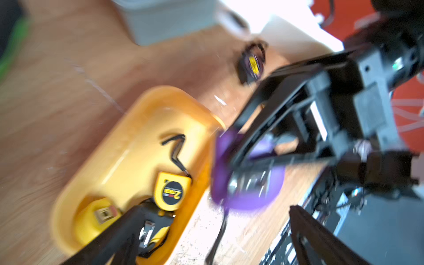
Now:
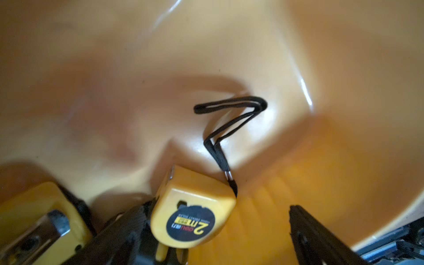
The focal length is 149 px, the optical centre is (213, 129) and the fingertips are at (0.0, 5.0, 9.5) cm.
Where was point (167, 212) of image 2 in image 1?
[160, 187]
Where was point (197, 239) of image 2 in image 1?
[176, 205]
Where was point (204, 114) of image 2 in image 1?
[166, 146]
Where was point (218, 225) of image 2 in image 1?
[184, 194]
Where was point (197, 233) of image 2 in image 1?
[176, 198]
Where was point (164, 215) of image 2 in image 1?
[159, 189]
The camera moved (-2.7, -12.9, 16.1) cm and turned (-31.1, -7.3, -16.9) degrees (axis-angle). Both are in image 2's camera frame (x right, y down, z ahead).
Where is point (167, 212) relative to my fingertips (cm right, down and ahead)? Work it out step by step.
Match in image 1: (160, 187)
Lens distortion: small
With the camera's turn undone = (160, 187) rotated by (31.1, 7.3, 16.9) degrees = (180, 90)
Shift in y = 90 − 212 = -122 px
Pixels from centre = 90 − 129 = -39 px
Depth = (focal length × move down − pixels from centre × move ahead) ÷ shift = (149 × (-12.9) − (-39) × 16.1) ÷ (-122) = (-1922.1 − (-627.9)) ÷ (-122) = -1294.2 ÷ (-122) = 10.6 cm
Right of the camera ≈ -3.3 cm
Down from the camera ≈ 5.6 cm
From the fingertips = (right, down, depth) − fingertips = (-3.3, 5.6, 10.6) − (0.0, 5.0, 9.5) = (-3.3, 0.6, 1.1) cm
Would closing now pinch that exact spot? maybe
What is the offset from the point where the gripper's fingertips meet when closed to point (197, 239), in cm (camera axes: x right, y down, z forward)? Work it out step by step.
Match in image 1: (176, 205)
Lens distortion: small
With the camera's turn undone = (176, 205) rotated by (31.1, 7.3, 16.9) degrees = (191, 109)
Shift in y = 109 − 239 = -130 px
Pixels from centre = 109 − 129 = -20 px
Depth = (focal length × move down − pixels from centre × move ahead) ÷ shift = (149 × (-12.9) − (-20) × 16.1) ÷ (-130) = (-1922.1 − (-322)) ÷ (-130) = -1600.1 ÷ (-130) = 12.3 cm
Right of the camera ≈ -1.3 cm
Down from the camera ≈ 8.6 cm
From the fingertips = (right, down, depth) − fingertips = (-1.3, 8.6, 12.3) − (0.0, 5.0, 9.5) = (-1.3, 3.6, 2.8) cm
Would closing now pinch that exact spot? no
